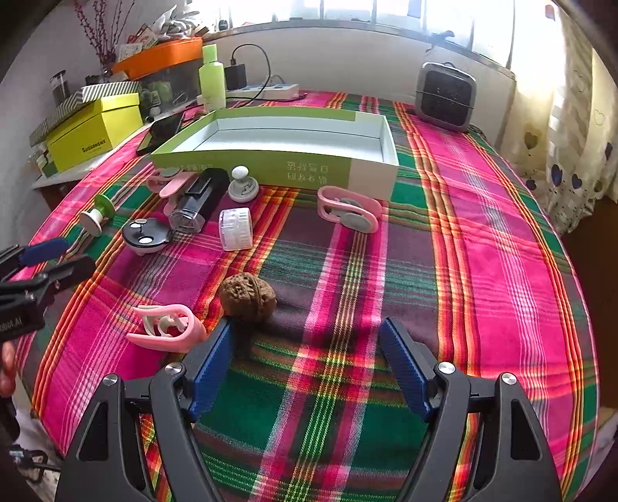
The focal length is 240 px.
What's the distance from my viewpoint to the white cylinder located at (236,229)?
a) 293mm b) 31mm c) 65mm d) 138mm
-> d) 138mm
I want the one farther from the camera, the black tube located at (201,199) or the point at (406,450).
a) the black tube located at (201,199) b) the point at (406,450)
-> a) the black tube located at (201,199)
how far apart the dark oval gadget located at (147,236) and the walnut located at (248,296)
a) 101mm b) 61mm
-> a) 101mm
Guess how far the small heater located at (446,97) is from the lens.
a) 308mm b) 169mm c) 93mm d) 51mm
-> a) 308mm
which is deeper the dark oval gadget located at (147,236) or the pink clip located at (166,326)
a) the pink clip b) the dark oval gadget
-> b) the dark oval gadget
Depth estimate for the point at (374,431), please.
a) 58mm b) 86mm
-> b) 86mm
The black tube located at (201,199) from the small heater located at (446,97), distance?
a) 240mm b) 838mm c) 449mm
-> c) 449mm
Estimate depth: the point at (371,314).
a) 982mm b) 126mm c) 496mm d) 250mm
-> b) 126mm
